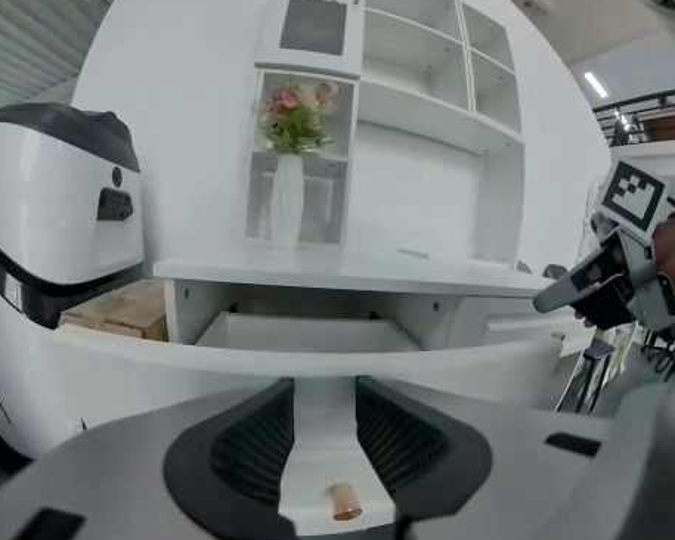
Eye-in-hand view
[request] Which one is more distant from the lens: point (x=284, y=145) or point (x=250, y=230)? Reply in plain English.
[reply] Point (x=250, y=230).
[request] does point (x=242, y=281) sit closer to the lens than point (x=322, y=151) does
True or false?
[reply] true
[request] Do you think point (x=417, y=338) or point (x=427, y=140) is closer to the camera? Reply in plain English.
[reply] It's point (x=417, y=338).
